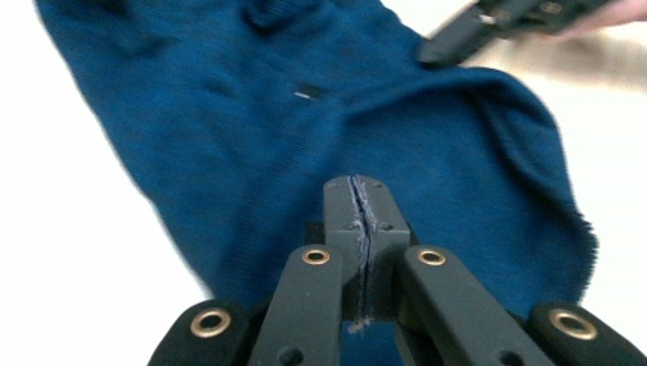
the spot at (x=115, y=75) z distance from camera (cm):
19
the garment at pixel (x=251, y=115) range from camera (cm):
19
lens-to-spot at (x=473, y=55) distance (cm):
20
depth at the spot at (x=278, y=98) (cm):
20
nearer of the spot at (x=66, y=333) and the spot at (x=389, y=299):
spot at (x=389, y=299)
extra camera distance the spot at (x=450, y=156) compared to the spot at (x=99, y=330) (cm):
5
